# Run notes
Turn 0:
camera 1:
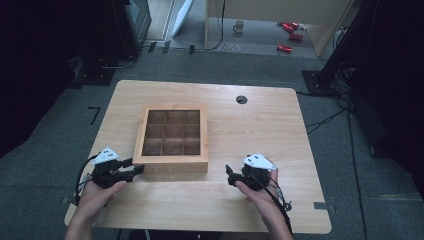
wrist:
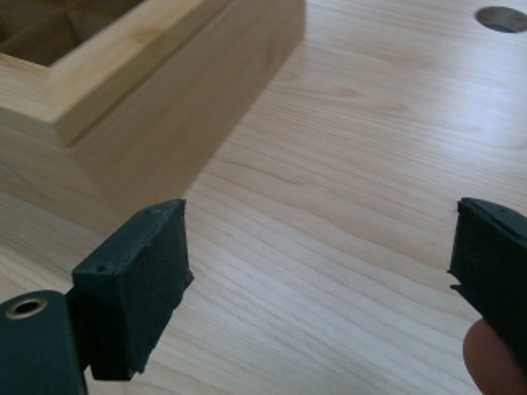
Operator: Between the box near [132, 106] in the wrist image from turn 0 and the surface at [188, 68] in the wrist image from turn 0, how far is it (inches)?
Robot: 1.5 inches
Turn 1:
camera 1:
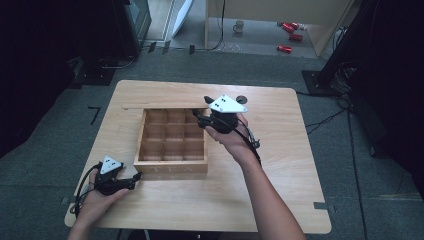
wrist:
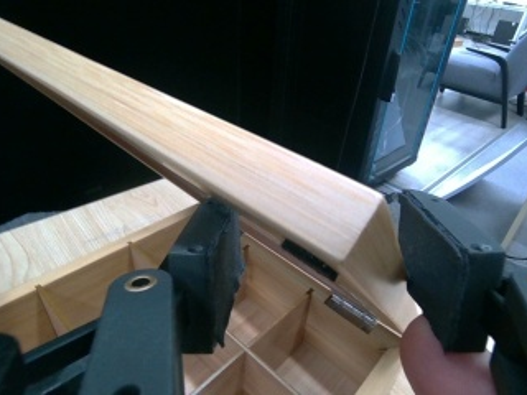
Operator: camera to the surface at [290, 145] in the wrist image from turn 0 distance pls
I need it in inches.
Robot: 9.0 inches
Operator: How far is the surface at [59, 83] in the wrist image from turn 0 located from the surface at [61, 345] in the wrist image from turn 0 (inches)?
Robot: 4.4 inches
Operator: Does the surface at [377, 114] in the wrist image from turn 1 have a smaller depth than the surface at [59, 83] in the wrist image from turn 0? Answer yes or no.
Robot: no
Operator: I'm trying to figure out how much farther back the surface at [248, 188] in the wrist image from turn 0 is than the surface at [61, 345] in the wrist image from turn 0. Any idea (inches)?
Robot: 6.1 inches
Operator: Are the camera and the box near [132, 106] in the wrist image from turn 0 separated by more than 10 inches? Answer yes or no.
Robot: no
